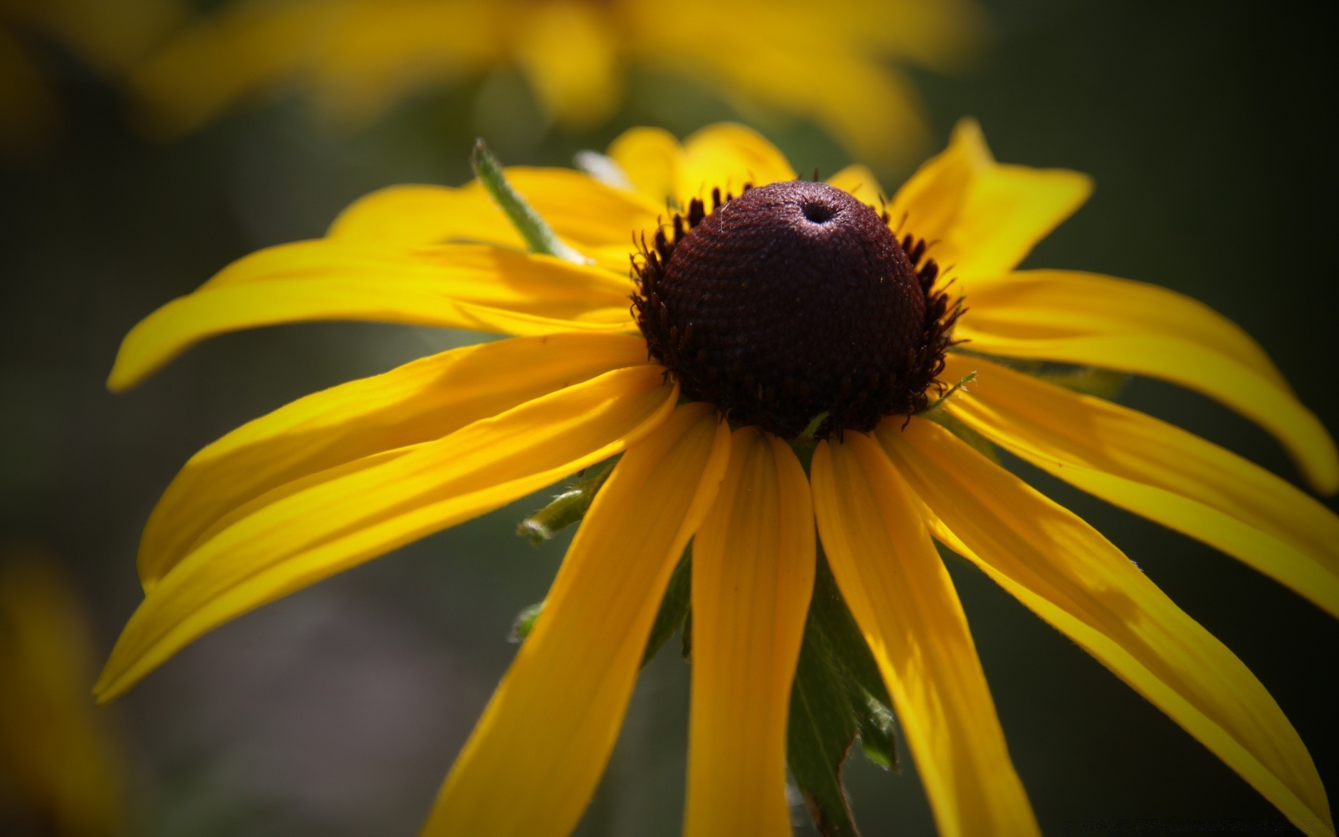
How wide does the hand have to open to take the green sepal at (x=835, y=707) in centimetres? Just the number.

0.5

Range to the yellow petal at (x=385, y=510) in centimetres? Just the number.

6.6

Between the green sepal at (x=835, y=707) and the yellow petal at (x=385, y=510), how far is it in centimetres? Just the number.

2.5

